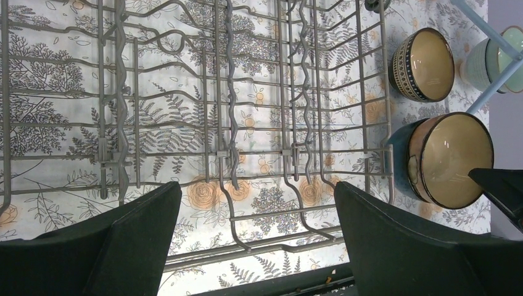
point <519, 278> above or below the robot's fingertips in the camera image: below
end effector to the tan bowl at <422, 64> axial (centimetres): 31.0
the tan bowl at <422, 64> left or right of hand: right
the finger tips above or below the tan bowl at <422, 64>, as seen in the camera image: below
